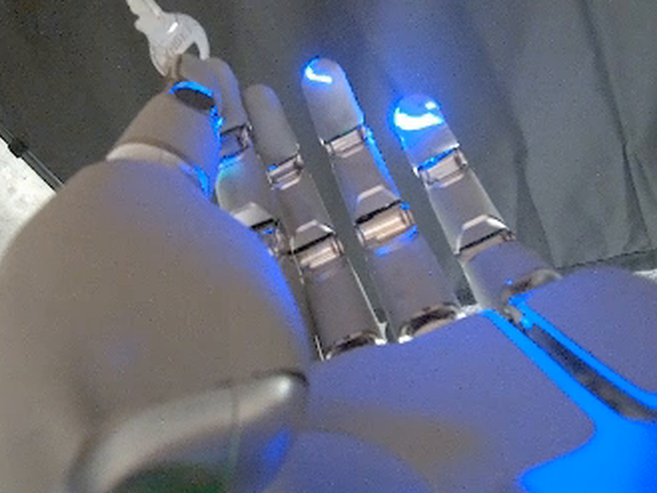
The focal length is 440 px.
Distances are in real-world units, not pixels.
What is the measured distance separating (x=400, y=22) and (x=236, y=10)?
0.546 ft

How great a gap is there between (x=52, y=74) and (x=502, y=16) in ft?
1.765

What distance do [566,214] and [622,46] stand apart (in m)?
0.181

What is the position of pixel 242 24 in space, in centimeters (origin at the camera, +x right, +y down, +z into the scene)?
(-9.4, -21.7, 45.7)

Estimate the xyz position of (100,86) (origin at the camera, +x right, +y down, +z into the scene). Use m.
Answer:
(-0.303, -0.195, 0.542)

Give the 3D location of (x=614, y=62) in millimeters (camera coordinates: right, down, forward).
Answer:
(247, -150, 432)

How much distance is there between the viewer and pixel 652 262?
0.578 m

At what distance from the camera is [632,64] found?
16.97 inches

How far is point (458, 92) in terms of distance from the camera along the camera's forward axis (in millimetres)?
471

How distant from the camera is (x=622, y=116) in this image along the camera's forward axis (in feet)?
1.520

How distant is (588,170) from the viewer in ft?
1.669

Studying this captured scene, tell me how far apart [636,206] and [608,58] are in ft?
0.558

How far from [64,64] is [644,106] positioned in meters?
0.643

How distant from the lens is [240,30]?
46.0 cm

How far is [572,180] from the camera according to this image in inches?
20.49

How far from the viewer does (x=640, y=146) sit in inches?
18.98

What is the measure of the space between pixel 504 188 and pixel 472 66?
14.6cm

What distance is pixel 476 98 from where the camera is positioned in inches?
18.64
